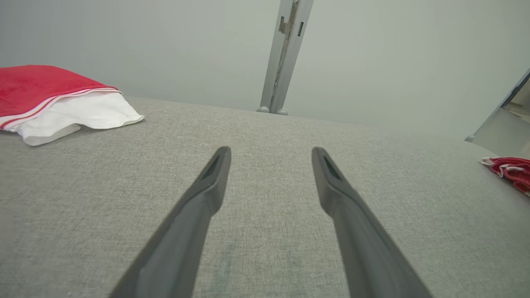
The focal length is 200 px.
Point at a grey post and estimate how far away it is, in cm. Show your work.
Location: (286, 53)
Endpoints: (270, 52), (297, 58)
Span in pixels = sqrt((297 - 270)**2 + (58 - 52)**2) = 28 px
True span ~ 8.1 cm
Distance = focal length * true span / span in pixels = 200 * 8.1 / 28 = 57.9 cm
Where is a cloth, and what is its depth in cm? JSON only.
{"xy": [62, 104], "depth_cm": 24.8}
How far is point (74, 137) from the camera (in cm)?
21.2
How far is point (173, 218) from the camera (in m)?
0.065
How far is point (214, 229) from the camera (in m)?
0.160
